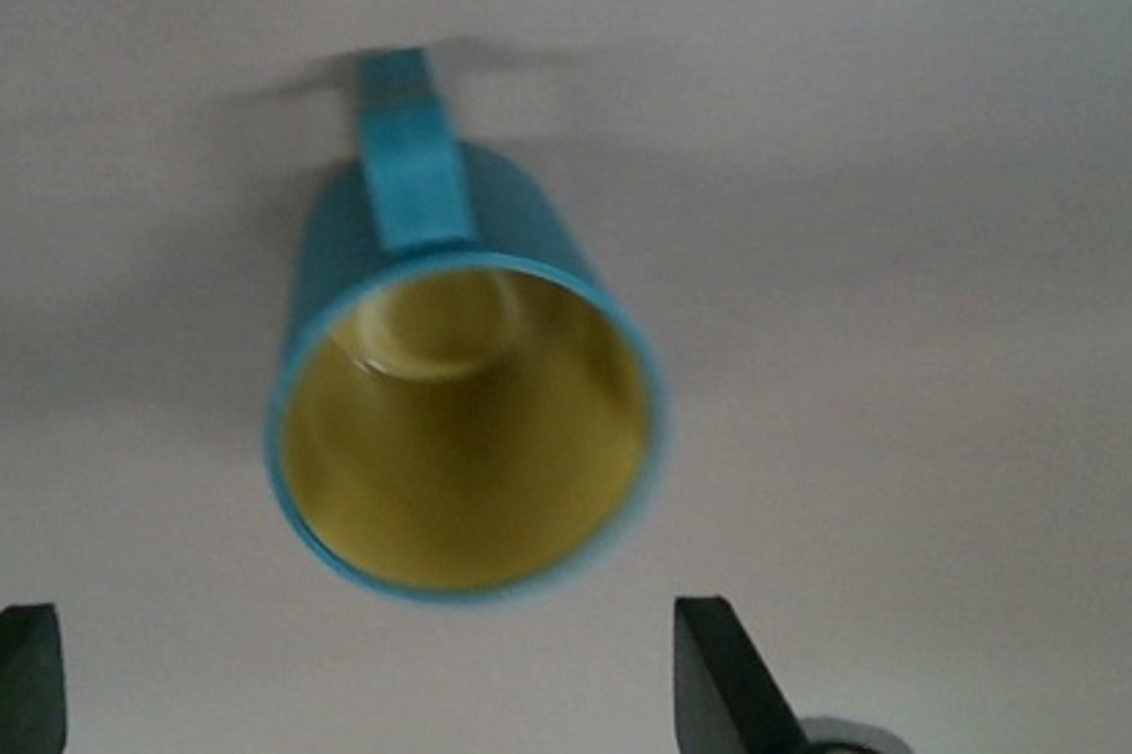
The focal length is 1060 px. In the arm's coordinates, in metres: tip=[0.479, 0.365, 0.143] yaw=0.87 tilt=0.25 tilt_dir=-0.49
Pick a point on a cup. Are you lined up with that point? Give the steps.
Cup: at (467, 409)
Where the gripper would land: (367, 266)
Offset right in the image ≈ 0.026 m
Offset up in the image ≈ -0.034 m
Image right, in the arm's axes = (cos(yaw), sin(yaw)) = (cos(0.87), sin(0.87)) = (0.645, 0.764)
Image up, in the arm's axes = (-sin(yaw), cos(yaw)) = (-0.764, 0.645)
Move = offset right × image right + offset up × image up = 0.026 × (0.645, 0.764) + (-0.034) × (-0.764, 0.645) = (0.043, -0.002) m
New position = tip + move = (0.479, 0.365) + (0.043, -0.002) = (0.522, 0.363) m
Distance to move = √(0.043² + (-0.002)²) = 0.043 m
Lined up (within 0.02 m)? 0.043 ≥ 0.02, so no
